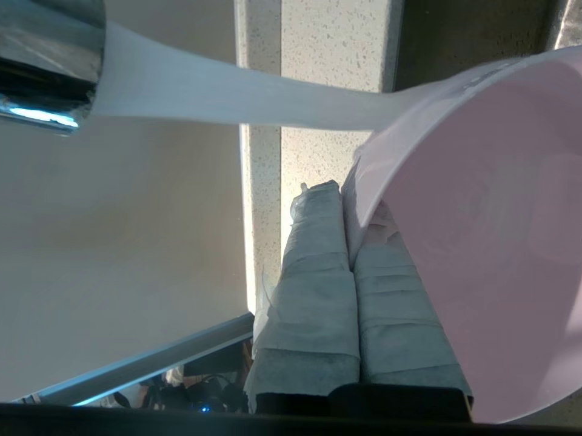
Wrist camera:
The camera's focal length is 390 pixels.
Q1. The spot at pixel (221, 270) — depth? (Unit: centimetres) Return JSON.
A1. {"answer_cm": 53.6}

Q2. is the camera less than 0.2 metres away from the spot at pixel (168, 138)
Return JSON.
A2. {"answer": false}

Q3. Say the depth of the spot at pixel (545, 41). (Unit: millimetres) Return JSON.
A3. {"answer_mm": 393}

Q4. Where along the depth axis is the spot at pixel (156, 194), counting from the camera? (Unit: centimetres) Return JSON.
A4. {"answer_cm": 45.9}

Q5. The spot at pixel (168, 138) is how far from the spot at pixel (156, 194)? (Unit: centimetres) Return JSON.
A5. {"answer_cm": 6.6}

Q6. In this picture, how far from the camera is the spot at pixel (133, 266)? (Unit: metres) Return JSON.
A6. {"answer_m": 0.480}

